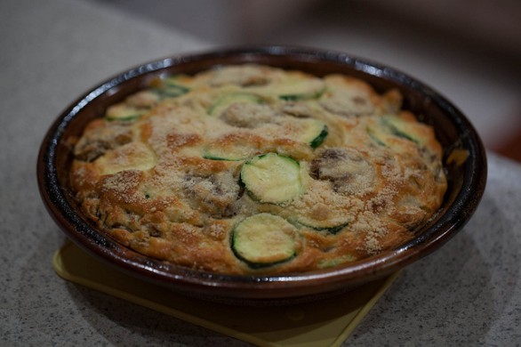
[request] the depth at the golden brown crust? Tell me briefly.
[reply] Maybe 55.8 cm.
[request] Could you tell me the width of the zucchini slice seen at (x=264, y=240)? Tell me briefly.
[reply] Probably around 3.6 cm.
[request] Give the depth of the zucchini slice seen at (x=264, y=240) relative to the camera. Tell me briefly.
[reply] That's 50.1 cm.
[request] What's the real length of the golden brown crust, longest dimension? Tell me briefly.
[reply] It's 22.3 cm long.
